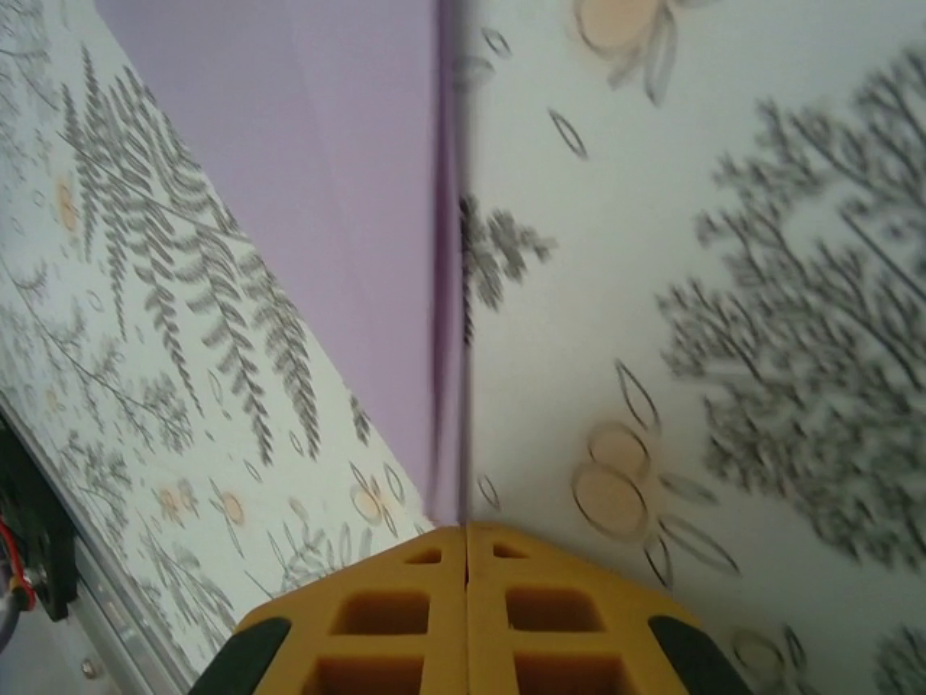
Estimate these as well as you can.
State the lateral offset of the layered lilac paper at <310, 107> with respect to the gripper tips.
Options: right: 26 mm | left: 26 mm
left: 26 mm
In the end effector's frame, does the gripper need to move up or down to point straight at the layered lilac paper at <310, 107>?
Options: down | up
up
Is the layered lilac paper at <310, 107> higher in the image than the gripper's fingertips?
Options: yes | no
yes
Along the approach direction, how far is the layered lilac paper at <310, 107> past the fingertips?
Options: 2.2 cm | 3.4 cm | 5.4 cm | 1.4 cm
3.4 cm
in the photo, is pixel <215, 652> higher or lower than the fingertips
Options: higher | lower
lower
